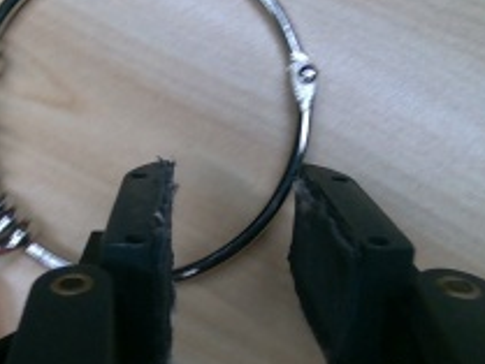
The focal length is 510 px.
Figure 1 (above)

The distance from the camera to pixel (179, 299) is 12.0 centimetres.
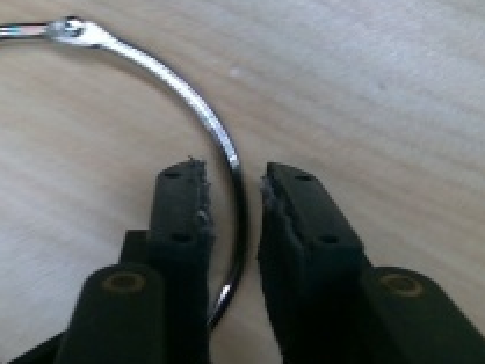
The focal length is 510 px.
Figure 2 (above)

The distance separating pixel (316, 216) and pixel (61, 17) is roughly 7.1 centimetres.
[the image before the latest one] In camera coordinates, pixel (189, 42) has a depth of 12.8 centimetres.
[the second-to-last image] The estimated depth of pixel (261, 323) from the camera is 11.9 centimetres.
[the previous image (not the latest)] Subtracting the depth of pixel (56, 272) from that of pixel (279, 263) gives 5.1 centimetres.
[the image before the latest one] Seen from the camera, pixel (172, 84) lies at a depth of 12.7 centimetres.
